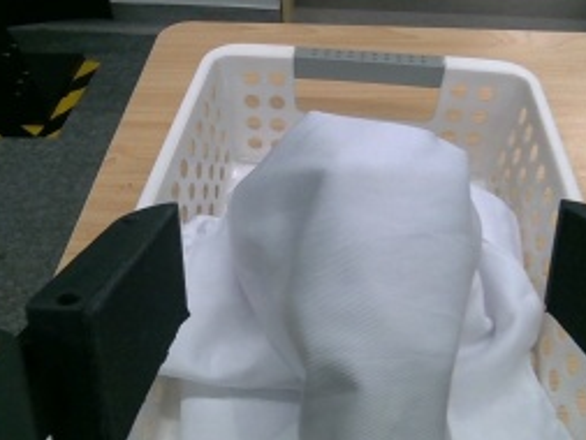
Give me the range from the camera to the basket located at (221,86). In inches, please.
about 10.7 inches
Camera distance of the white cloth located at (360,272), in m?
about 0.129 metres
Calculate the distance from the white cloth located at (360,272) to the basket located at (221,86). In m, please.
about 0.175 metres
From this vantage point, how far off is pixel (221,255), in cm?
about 21.2 centimetres
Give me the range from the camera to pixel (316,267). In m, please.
about 0.137 metres
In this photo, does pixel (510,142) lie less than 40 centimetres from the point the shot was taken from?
yes
